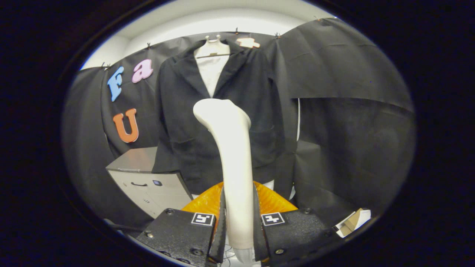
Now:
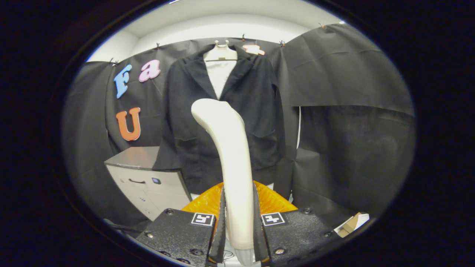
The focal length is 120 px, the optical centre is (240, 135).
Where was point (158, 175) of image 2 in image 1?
[159, 178]
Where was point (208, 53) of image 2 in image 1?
[199, 50]
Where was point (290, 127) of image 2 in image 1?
[290, 119]
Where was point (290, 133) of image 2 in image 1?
[289, 126]
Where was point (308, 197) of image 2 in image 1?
[310, 190]
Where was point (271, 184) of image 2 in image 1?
[272, 181]
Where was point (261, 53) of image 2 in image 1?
[256, 46]
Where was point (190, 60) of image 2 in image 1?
[180, 58]
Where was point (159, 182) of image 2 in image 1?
[160, 184]
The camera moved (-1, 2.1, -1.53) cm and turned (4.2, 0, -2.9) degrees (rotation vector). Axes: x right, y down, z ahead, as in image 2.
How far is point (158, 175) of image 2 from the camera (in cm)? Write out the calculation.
Match in image 1: (159, 178)
Lens distortion: too large to triangulate
Depth ≈ 36.6 cm
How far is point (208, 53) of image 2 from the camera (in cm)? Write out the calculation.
Match in image 1: (199, 50)
Lens distortion: too large to triangulate
Depth ≈ 35.2 cm
